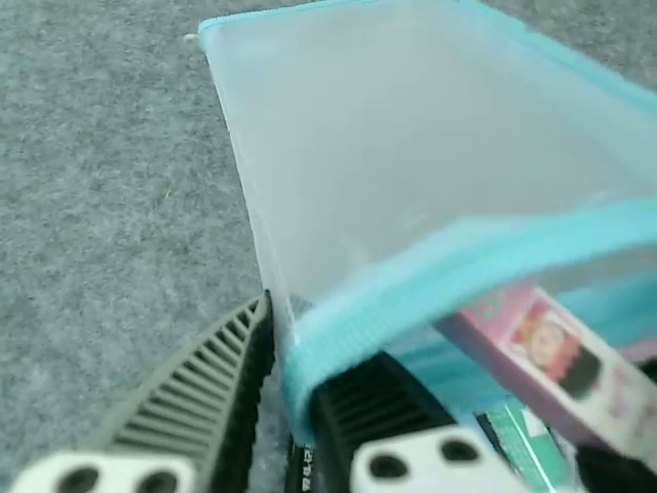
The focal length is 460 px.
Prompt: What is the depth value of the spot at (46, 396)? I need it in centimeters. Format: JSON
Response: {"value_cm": 18.0}

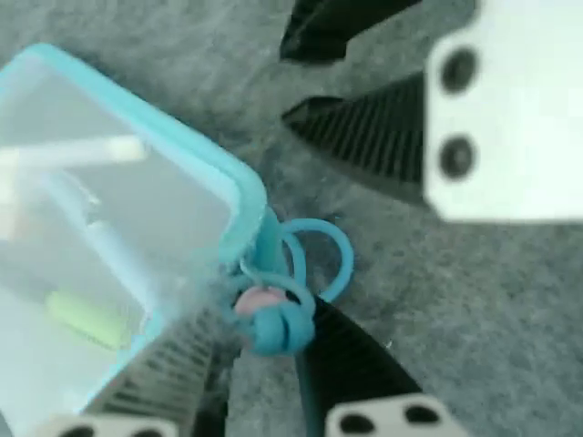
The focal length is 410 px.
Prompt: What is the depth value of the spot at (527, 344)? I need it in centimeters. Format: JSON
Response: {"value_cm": 16.6}

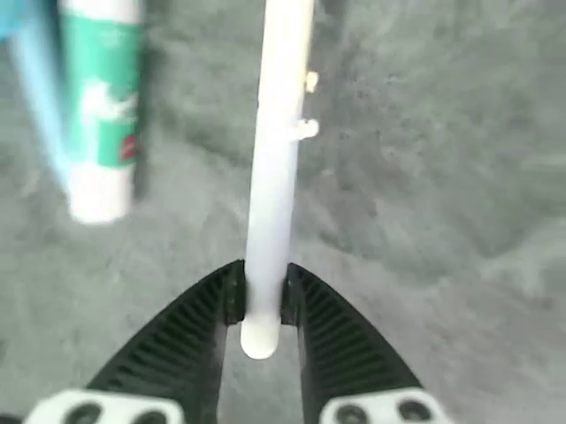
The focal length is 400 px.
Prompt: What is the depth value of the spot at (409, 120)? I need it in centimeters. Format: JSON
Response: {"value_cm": 14.6}

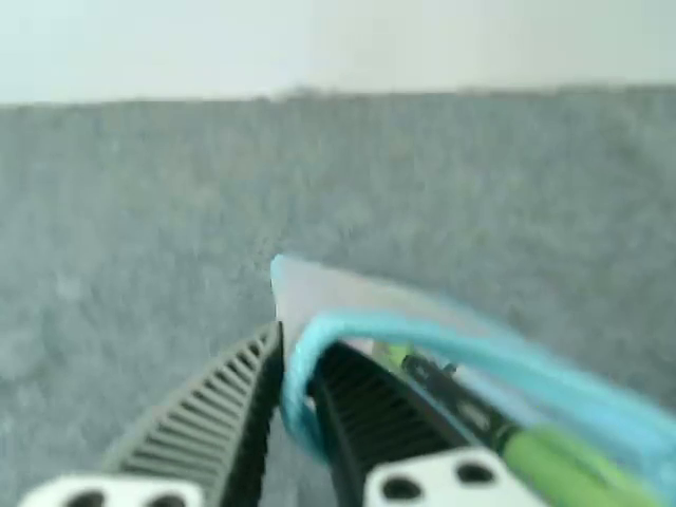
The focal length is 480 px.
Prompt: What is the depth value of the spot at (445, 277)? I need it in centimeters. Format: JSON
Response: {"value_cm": 30.3}

